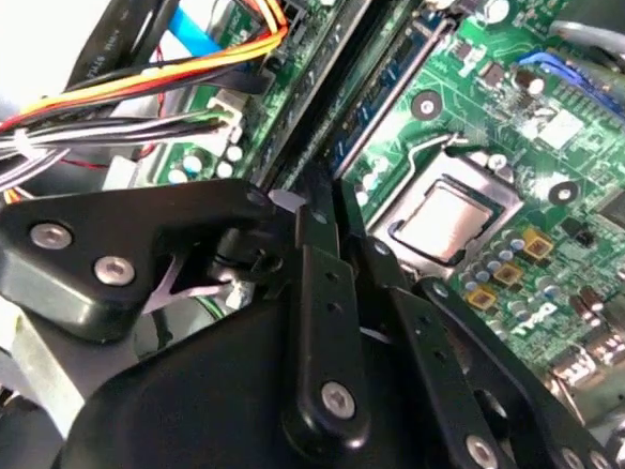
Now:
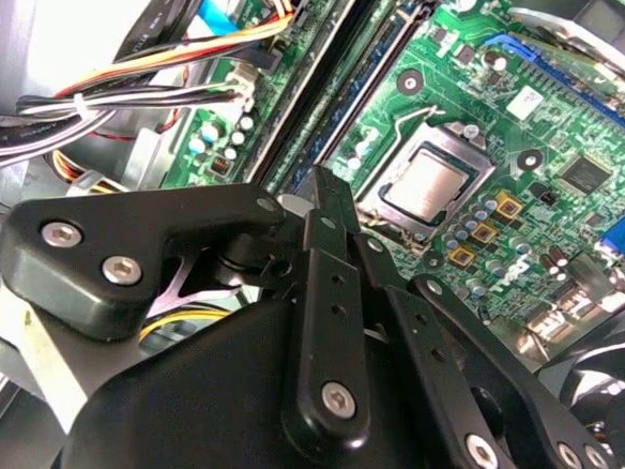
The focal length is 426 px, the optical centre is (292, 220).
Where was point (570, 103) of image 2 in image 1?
[615, 129]
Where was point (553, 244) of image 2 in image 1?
[586, 285]
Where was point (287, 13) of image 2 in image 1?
[280, 27]
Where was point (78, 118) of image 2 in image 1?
[23, 157]
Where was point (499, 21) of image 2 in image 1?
[534, 35]
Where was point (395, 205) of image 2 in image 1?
[407, 243]
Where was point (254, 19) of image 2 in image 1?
[242, 32]
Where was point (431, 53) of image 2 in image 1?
[453, 71]
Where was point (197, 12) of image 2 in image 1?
[167, 27]
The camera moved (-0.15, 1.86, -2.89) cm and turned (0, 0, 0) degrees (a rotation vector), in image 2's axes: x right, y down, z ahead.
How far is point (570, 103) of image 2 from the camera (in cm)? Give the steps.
In image 1: (615, 129)
Lens distortion: small
Corrected for the turn = (615, 129) rotated by (0, 0, 0) degrees = (615, 129)
Shift in x = 615 - 570 = 45 px
Pixels from centre = 615 - 292 = 323 px
Depth = (focal length · move right - pixels from centre · move ahead) / shift = (426 · (-0.15) - 323 · (-2.89)) / 45 = (-63.9 - (-933.47)) / 45 = 869.57 / 45 = 19.3 cm
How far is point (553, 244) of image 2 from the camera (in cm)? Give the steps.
In image 1: (586, 285)
Lens distortion: small
Corrected for the turn = (586, 285) rotated by (0, 0, 0) degrees = (586, 285)
Shift in y = 285 - 244 = 41 px
Pixels from centre = 285 - 220 = 65 px
Depth = (focal length · move down - pixels from centre · move ahead) / shift = (426 · 1.86 - 65 · (-2.89)) / 41 = (792.36 - (-187.85)) / 41 = 980.21 / 41 = 23.9 cm
